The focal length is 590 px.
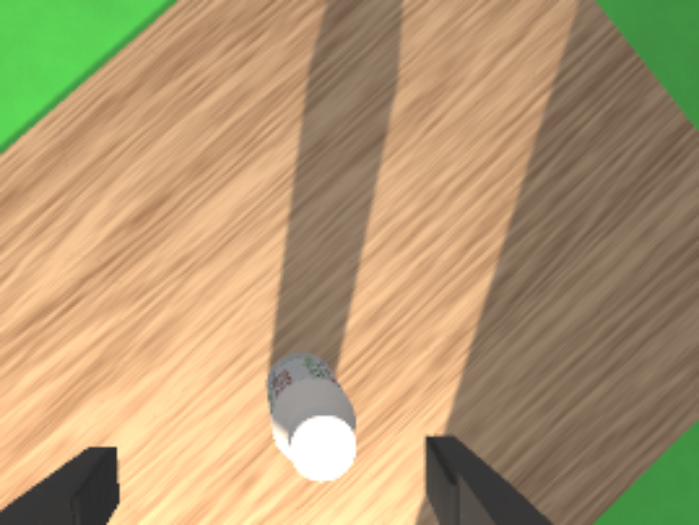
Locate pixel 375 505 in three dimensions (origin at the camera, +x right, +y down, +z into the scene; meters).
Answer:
(0.014, 0.154, 0.379)

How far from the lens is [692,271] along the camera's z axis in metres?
0.41

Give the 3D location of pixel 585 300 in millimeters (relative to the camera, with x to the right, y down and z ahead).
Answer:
(152, 25, 397)

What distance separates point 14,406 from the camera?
0.33 meters

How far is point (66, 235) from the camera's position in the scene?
1.090ft

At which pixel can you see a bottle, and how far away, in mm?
[310, 417], 265 mm

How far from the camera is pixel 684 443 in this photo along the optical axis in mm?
420

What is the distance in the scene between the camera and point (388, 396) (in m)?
0.38

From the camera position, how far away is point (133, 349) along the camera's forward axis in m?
0.34

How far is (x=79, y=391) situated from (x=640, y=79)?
403 mm

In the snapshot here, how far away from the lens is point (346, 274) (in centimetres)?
36.6

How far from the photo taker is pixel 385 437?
37.7 centimetres
